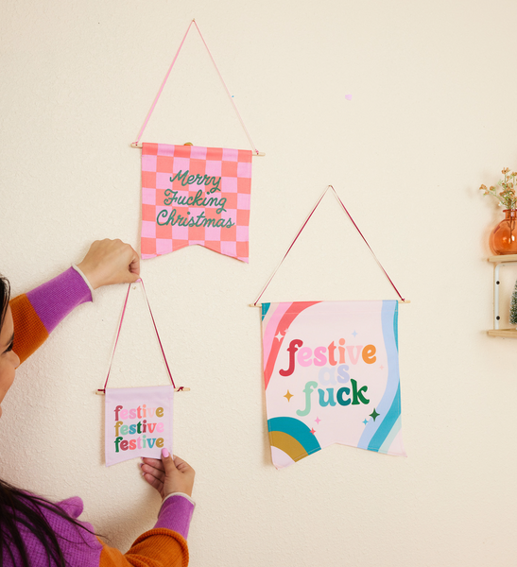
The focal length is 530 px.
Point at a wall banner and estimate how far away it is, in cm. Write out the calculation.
Pixel: (332, 378)
Edge pixels: (328, 302), (334, 442)
Size in pixels = sqrt((334 - 328)^2 + (442 - 302)^2) = 140 px
Physical size ≈ 25.5 cm
Distance from the camera = focal length * physical size / size in pixels = 530 * 25.5 / 140 = 96.5 cm
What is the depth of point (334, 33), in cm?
96.4
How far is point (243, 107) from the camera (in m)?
0.934
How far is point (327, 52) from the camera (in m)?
0.963
